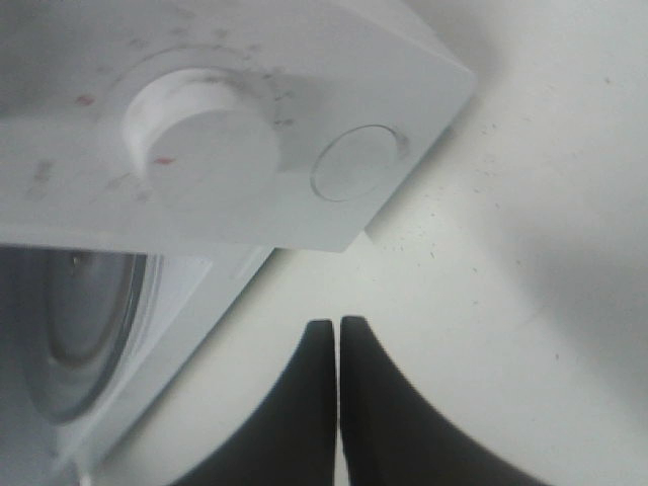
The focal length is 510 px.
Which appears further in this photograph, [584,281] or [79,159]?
[584,281]

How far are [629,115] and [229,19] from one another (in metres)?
0.125

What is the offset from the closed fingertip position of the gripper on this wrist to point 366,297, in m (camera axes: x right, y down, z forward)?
(0.018, 0.001, 0.100)

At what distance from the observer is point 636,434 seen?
0.145m

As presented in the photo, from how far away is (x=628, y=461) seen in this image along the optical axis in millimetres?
145

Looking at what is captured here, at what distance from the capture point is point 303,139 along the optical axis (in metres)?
0.152

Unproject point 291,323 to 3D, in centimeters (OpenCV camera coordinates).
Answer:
(-1.6, 4.9, 24.8)

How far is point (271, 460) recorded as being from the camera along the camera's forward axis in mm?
64

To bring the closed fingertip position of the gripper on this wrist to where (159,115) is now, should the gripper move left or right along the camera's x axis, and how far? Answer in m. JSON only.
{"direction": "left", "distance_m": 0.038}

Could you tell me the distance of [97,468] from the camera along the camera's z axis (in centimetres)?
36.0

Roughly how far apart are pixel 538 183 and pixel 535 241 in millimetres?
20

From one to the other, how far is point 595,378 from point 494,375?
3.2 cm

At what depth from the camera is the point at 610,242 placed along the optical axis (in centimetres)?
15.8

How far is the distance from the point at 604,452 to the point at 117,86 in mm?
166

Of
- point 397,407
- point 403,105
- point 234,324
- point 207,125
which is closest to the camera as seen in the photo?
point 397,407

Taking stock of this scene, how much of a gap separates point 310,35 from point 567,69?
0.100 metres

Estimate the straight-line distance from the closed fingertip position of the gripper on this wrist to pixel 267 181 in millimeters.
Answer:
49

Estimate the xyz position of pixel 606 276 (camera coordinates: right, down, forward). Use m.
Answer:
(0.087, 0.016, 0.157)

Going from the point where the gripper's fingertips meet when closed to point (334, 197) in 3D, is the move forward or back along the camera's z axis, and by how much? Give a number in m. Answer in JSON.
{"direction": "forward", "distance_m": 0.059}

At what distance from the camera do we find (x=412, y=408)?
0.083 metres

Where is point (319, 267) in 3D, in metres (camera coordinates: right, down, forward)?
(-0.002, 0.021, 0.242)

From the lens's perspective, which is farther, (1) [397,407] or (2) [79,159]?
(2) [79,159]

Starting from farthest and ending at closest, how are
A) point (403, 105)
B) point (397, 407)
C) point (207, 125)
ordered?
point (403, 105), point (207, 125), point (397, 407)

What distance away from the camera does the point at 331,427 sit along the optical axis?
8.2 cm

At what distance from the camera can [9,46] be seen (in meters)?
0.103

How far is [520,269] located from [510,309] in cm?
1.4

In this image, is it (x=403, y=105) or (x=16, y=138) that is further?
(x=403, y=105)
